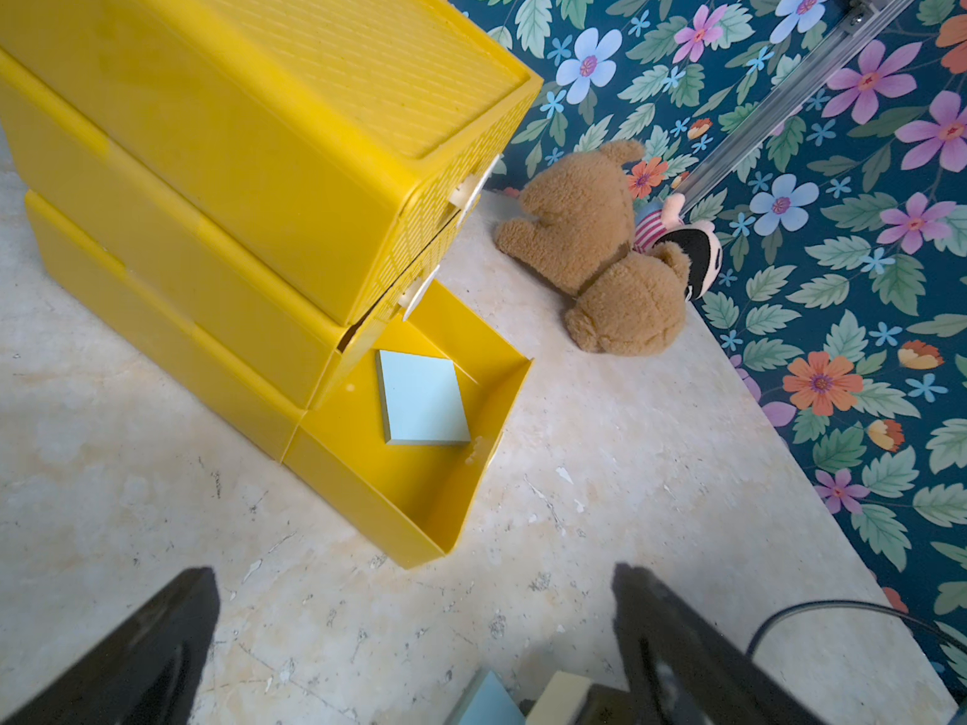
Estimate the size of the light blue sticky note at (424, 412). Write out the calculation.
Real size ~ 7.6 cm
Edges: (419, 356), (428, 444)
Apparent size = sqrt((428 - 419)**2 + (444 - 356)**2) = 88 px
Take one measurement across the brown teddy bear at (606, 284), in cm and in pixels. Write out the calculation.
Real size ~ 22.6 cm
Edges: (556, 163), (636, 355)
Apparent size = sqrt((636 - 556)**2 + (355 - 163)**2) = 208 px
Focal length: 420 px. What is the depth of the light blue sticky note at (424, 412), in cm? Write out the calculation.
Depth = focal length * real size / apparent size = 420 * 7.6 / 88 = 36.3 cm
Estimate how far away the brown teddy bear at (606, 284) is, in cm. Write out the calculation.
Depth = focal length * real size / apparent size = 420 * 22.6 / 208 = 45.6 cm
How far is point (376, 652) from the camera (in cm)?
26.1
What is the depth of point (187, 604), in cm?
8.4
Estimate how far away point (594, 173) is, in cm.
47.6
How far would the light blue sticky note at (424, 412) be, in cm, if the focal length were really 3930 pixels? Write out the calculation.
Depth = focal length * real size / apparent size = 3930 * 7.6 / 88 = 339.4 cm
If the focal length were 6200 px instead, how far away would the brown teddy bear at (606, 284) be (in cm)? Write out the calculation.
Depth = focal length * real size / apparent size = 6200 * 22.6 / 208 = 673.7 cm
